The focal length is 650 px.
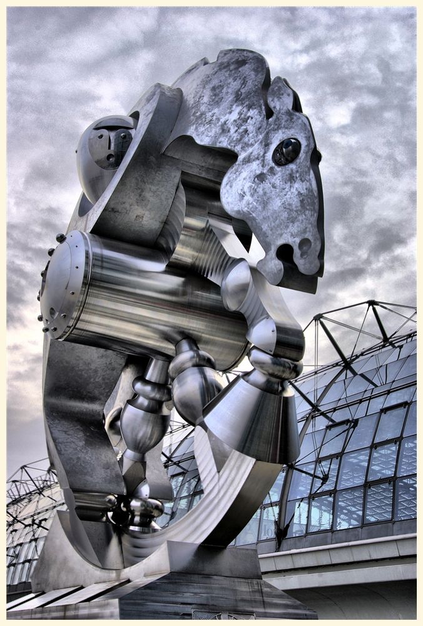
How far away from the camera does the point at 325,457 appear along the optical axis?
53.2ft

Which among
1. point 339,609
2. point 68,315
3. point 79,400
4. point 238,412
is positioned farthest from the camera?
point 339,609

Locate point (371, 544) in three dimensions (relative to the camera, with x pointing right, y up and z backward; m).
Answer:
(3.18, -4.60, -13.02)

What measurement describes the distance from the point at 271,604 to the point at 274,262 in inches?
68.3

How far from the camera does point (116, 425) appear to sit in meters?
4.90

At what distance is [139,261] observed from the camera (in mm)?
4008

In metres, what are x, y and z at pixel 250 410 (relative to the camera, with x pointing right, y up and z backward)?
(0.19, -0.48, -3.22)

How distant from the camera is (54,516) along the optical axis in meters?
4.37

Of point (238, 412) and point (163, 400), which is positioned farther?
point (163, 400)

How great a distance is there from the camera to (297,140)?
333 cm

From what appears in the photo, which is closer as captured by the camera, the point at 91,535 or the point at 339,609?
the point at 91,535

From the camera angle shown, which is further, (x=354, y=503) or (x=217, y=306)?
(x=354, y=503)

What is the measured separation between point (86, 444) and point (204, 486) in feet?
3.93

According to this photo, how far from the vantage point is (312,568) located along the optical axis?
562 inches

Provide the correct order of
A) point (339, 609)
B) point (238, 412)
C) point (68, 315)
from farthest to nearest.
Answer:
point (339, 609) → point (68, 315) → point (238, 412)

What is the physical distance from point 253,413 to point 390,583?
11205 millimetres

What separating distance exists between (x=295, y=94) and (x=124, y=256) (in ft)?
4.50

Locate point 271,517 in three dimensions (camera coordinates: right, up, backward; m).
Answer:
(1.50, -5.06, -16.20)

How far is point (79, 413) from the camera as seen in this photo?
4617 mm

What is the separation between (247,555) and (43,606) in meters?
1.17

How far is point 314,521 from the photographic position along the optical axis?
49.7ft

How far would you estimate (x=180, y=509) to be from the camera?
61.6 feet

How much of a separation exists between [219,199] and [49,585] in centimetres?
270
